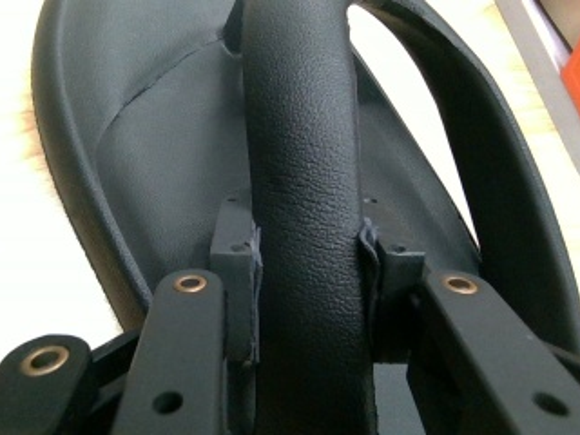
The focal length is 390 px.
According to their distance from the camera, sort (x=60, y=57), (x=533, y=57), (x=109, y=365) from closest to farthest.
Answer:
(x=109, y=365) < (x=60, y=57) < (x=533, y=57)

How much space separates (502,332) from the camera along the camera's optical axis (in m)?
0.063

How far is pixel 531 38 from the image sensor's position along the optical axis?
223 mm

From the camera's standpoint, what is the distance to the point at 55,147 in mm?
90

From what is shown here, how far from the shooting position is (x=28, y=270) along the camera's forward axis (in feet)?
0.341

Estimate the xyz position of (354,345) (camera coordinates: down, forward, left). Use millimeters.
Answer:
(26, 82, -13)

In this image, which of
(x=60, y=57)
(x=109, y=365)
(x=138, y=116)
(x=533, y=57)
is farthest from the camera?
(x=533, y=57)

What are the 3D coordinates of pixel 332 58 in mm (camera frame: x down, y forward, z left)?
(-35, 88, -9)

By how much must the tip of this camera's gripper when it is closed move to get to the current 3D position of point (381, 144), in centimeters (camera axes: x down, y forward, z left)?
(-3.2, 5.4, -3.6)

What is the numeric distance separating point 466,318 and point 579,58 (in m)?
0.203

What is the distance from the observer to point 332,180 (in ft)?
0.279

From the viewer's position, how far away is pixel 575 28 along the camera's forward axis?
0.726 feet

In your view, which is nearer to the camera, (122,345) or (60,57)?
(122,345)

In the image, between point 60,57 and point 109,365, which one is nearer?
point 109,365

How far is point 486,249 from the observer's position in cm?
15.0

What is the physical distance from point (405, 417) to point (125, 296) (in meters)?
0.080

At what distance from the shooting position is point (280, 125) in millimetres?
85

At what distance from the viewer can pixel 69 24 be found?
0.099 m

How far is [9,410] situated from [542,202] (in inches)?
5.80

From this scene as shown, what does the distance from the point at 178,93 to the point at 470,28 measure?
0.173 meters

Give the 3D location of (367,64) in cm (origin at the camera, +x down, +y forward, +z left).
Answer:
(-6.9, 18.1, -3.4)

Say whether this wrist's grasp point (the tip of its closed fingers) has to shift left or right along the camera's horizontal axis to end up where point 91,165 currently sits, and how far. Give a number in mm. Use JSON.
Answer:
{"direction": "left", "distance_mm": 48}

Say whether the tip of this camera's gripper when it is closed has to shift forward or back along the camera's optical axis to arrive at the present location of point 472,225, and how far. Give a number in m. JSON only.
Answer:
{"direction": "forward", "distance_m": 0.051}

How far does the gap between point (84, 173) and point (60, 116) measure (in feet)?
0.051

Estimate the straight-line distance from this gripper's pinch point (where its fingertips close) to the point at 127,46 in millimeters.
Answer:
75

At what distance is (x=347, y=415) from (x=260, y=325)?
0.084 ft

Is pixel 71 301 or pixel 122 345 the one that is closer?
pixel 122 345
